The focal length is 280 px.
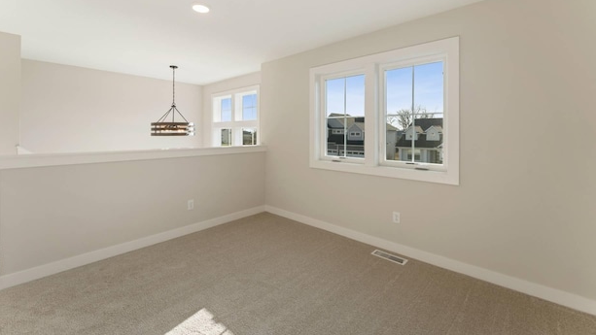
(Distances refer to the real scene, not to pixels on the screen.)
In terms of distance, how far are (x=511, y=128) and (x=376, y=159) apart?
4.20 ft

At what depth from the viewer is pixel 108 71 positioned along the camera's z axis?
500 cm

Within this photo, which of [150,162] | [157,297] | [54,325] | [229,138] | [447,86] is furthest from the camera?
[229,138]

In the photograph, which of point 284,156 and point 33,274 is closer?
point 33,274

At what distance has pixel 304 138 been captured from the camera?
13.1ft

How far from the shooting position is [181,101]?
6.09 meters

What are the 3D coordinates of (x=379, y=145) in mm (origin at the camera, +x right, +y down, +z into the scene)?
(950, -260, 3259)

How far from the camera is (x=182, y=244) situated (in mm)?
3233

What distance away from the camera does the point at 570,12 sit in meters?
2.07

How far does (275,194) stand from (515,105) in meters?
3.19

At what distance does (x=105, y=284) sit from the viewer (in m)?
2.34

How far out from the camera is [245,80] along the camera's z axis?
5.39 metres

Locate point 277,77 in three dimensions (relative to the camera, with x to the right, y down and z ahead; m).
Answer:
(-0.32, -1.41, 4.32)

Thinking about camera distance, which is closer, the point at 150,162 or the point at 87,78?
the point at 150,162

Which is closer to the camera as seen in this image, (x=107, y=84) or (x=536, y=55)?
(x=536, y=55)

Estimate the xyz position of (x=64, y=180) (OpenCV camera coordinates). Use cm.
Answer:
(-219, 12, 258)

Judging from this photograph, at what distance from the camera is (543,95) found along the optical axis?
2.19 m

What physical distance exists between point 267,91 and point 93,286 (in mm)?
3359

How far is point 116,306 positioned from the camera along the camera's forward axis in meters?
2.03

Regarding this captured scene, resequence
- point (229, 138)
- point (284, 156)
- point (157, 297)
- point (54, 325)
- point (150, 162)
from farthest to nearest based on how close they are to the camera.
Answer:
point (229, 138), point (284, 156), point (150, 162), point (157, 297), point (54, 325)

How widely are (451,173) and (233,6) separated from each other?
256 centimetres

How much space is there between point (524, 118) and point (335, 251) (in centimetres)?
210

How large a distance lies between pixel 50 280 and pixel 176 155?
168 cm
